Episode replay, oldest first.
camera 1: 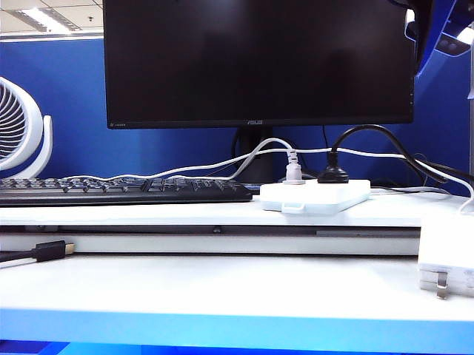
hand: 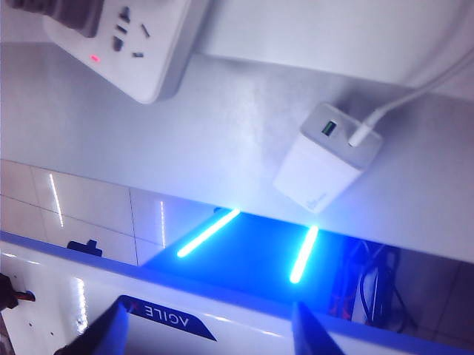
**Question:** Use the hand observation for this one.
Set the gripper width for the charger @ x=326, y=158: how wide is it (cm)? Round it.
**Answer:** 4 cm

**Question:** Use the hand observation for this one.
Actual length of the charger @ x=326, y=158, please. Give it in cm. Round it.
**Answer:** 7 cm

